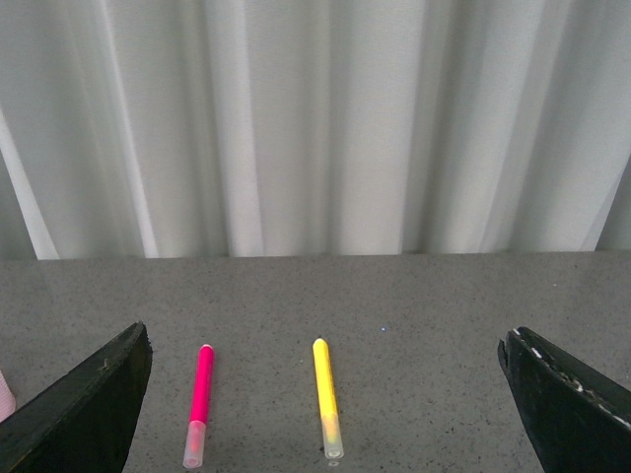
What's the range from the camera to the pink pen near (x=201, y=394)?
0.490 metres.
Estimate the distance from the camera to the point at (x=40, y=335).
0.569 metres.
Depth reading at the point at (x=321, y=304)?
0.617 metres.
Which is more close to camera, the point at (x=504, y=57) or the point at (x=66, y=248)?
The point at (x=504, y=57).
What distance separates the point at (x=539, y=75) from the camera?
0.620 metres.
